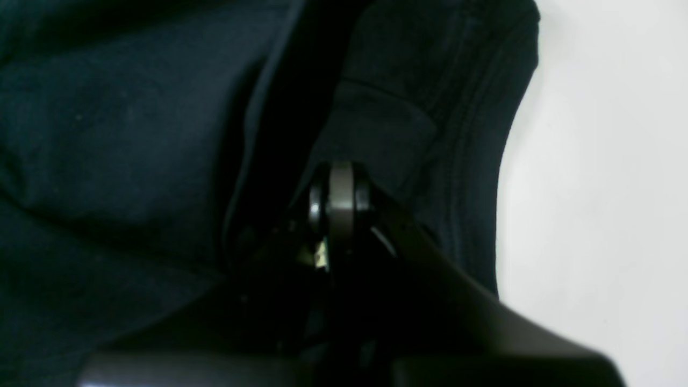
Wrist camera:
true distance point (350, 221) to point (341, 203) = 0.006 meters
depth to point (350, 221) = 0.092 meters
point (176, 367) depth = 0.036 meters
